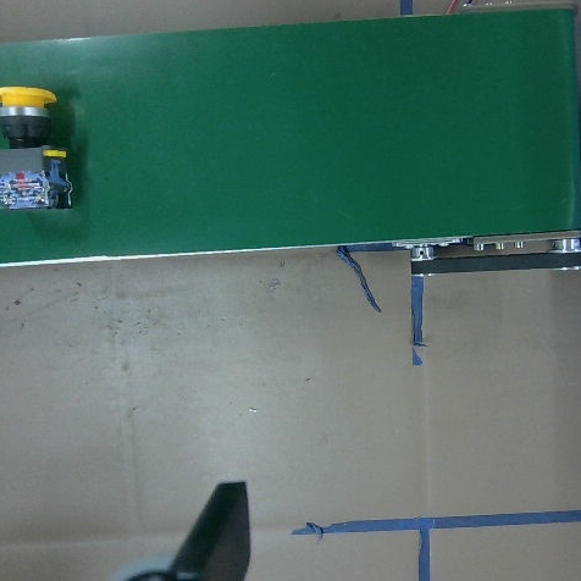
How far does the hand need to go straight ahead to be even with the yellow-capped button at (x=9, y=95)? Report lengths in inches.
8.9 inches

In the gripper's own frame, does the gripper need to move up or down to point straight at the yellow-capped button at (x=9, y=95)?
up

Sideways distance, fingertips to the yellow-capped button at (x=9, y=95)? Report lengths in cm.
25.3 centimetres left

